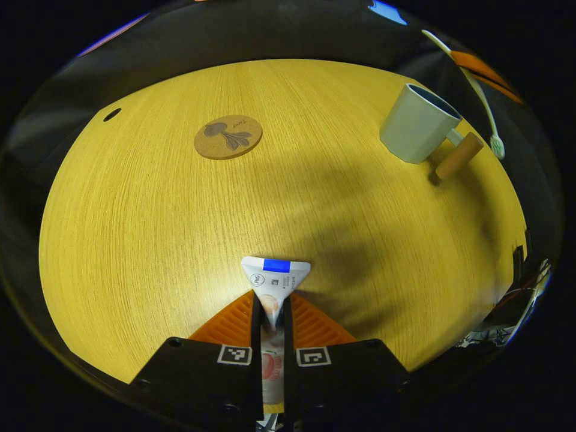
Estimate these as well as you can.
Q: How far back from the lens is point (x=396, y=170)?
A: 19.6 centimeters
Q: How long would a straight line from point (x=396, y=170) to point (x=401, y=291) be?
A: 15.1 centimeters
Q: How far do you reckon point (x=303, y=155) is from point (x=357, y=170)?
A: 6.0 centimeters
